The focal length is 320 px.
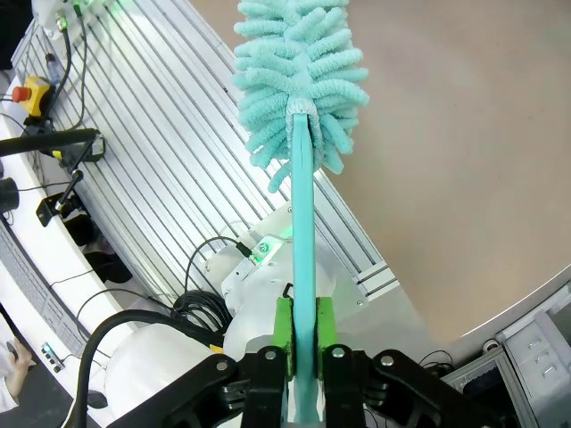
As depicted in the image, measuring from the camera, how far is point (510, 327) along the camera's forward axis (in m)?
1.235

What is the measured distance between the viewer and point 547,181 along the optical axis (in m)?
0.313

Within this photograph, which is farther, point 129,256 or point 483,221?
point 129,256

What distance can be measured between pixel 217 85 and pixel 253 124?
42.3 cm

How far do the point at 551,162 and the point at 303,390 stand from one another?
0.408 m

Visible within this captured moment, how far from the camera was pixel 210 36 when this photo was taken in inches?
19.29

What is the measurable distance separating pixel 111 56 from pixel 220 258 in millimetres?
474

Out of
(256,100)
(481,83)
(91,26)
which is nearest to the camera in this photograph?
(256,100)

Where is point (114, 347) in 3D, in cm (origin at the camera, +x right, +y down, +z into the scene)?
(-38.8, 28.6, 62.2)

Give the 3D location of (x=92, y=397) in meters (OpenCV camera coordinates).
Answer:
(-0.559, 0.509, 0.714)

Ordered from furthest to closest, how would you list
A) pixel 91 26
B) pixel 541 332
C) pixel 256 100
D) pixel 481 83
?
1. pixel 541 332
2. pixel 91 26
3. pixel 481 83
4. pixel 256 100

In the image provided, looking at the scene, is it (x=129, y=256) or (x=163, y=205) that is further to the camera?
(x=129, y=256)

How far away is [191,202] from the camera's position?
0.588m

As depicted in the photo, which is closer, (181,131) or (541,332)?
(181,131)

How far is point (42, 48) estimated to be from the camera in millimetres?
555

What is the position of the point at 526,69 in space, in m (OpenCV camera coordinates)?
(0.296, -0.186, 0.281)

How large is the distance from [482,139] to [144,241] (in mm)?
633

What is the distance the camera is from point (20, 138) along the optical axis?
319 millimetres

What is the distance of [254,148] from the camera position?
15.5cm

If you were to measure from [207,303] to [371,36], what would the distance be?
22.14 inches

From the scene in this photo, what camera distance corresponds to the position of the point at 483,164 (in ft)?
1.088

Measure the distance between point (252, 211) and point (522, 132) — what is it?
44.5 centimetres

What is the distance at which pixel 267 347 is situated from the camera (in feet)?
0.349
